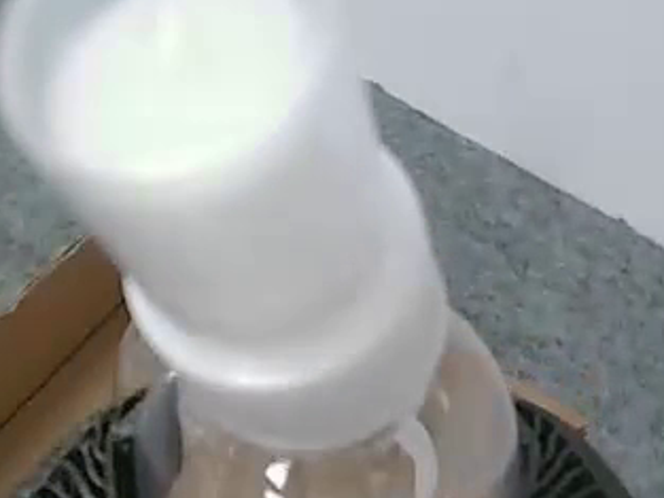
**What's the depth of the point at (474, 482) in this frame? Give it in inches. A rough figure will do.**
~4in

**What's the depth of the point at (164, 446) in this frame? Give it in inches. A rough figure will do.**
~4in

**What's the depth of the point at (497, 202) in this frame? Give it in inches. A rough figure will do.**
~16in

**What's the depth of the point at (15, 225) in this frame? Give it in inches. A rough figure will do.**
~14in

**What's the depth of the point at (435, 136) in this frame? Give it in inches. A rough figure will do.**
~17in

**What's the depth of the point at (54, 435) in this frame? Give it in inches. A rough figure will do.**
~12in

